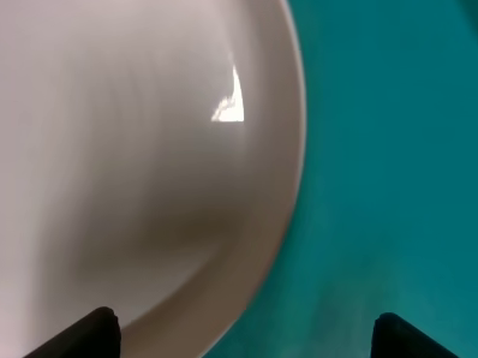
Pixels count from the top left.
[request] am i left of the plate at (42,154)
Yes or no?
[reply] no
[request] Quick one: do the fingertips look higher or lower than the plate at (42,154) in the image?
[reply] lower
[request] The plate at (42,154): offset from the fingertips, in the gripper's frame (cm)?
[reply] 6 centimetres to the left, 3 centimetres up, 4 centimetres forward
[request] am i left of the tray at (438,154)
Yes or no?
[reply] yes
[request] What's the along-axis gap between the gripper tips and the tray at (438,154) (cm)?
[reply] around 6 centimetres
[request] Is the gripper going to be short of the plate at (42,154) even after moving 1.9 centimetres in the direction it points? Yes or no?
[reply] yes
